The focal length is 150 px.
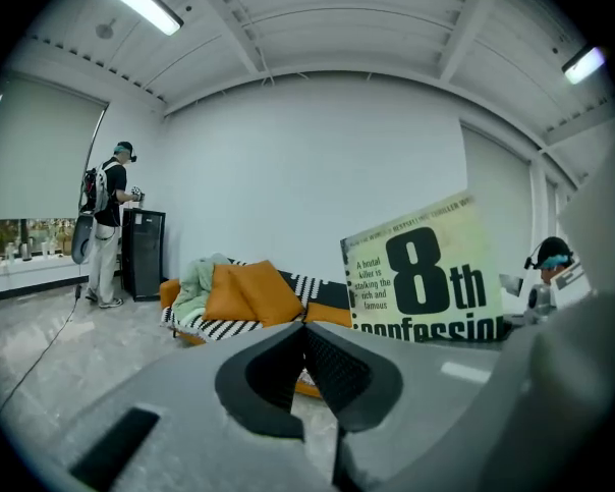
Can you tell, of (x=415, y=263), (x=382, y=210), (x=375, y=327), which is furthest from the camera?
(x=382, y=210)

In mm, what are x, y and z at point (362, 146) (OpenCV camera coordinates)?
(472, -848, 1134)

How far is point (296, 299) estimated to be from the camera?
1.136 metres

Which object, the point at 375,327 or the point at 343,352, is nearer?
the point at 343,352

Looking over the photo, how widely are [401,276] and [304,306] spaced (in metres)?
1.133

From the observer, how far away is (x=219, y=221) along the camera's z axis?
1435mm

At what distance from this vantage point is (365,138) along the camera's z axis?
1125 millimetres

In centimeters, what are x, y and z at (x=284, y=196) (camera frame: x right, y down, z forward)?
(-19.8, -43.5, 128.8)

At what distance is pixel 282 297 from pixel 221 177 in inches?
53.50

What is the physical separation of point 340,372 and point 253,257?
1412 millimetres

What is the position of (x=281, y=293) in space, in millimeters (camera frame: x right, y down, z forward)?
(-189, 350, 1079)

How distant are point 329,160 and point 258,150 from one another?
706mm

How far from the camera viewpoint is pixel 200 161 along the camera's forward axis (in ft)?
4.809

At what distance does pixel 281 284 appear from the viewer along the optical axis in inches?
45.25

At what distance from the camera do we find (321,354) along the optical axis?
0.254 ft

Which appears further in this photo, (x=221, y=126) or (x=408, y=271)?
(x=221, y=126)

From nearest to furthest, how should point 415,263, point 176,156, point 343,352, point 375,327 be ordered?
point 343,352 < point 415,263 < point 375,327 < point 176,156

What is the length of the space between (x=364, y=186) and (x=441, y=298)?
1.212 meters

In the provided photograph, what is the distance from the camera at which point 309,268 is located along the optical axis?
1.275m

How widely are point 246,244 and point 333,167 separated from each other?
3.392ft

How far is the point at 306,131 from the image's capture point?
1.220 metres

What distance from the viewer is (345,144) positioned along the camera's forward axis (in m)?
1.162

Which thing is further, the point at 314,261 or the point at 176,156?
the point at 176,156
